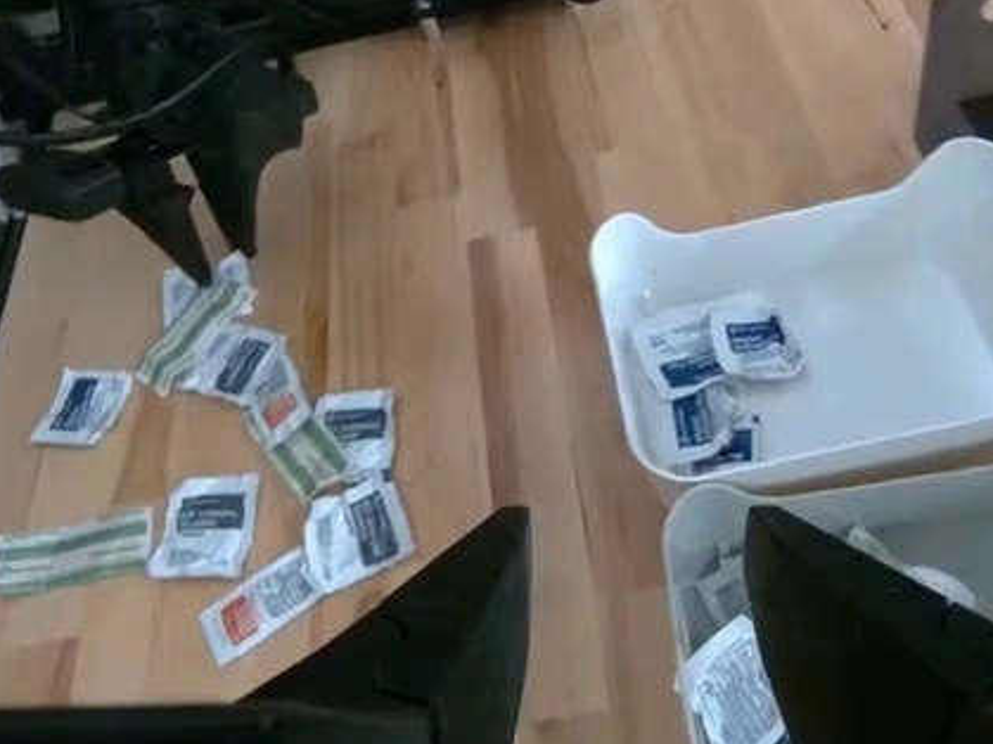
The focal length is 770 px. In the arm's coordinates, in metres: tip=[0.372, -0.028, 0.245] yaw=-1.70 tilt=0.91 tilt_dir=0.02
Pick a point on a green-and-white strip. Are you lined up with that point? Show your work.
Green-and-white strip: at (221, 304)
Spot straight below the gripper: (710, 729)
Error right in the picture ~ -0.278 m
Error up in the picture ~ 0.254 m
Picture right, in the arm's axes = (cos(yaw), sin(yaw)) = (cos(-1.70), sin(-1.70)) = (-0.129, -0.992)
Picture up, in the arm's axes = (-sin(yaw), cos(yaw)) = (0.992, -0.129)
Move = error right * picture right + error up * picture up = -0.278 * (-0.129, -0.992) + 0.254 * (0.992, -0.129) = (0.288, 0.243) m
New position = tip + move = (0.372, -0.028) + (0.288, 0.243) = (0.660, 0.215) m
Length of the move = sqrt(0.288**2 + 0.243**2) = 0.377 m
Lined up (within 0.02 m)? 0.377 >= 0.02, so no
